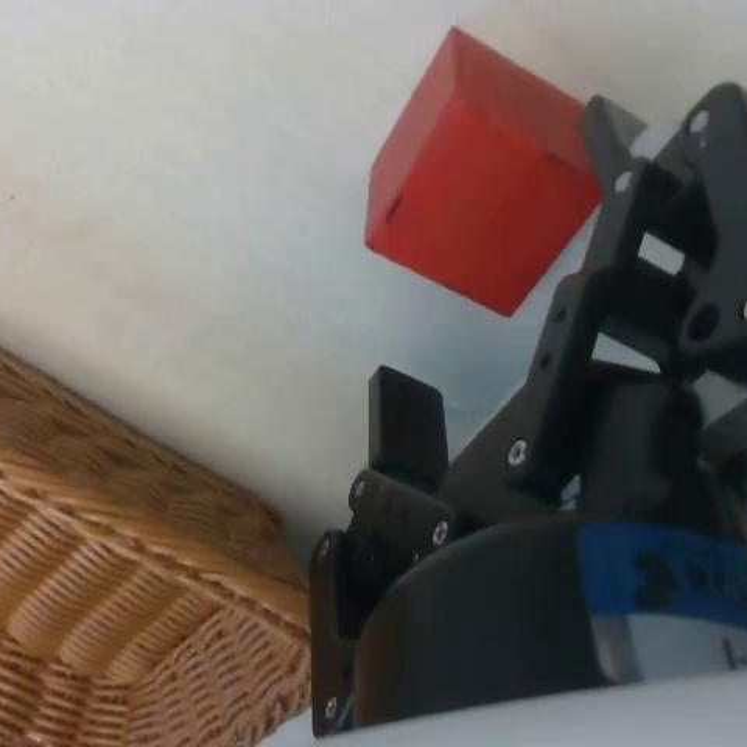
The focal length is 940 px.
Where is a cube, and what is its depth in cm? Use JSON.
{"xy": [472, 187], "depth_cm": 24.8}
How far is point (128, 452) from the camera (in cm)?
35.5
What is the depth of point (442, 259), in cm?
26.2
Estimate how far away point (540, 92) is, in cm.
27.1
